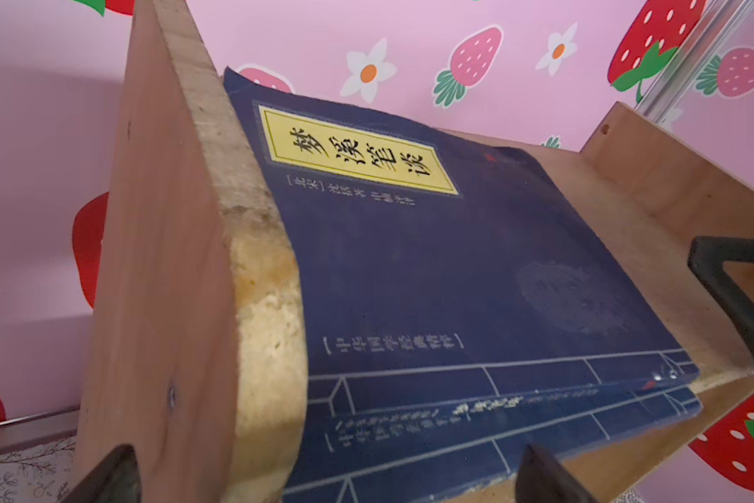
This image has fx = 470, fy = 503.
From the camera's view, which way should the gripper move to reach the navy book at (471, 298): right or left?
Right.
Someone who gets it right says the navy book is on which side of the gripper in the camera view, left or right?
Right.
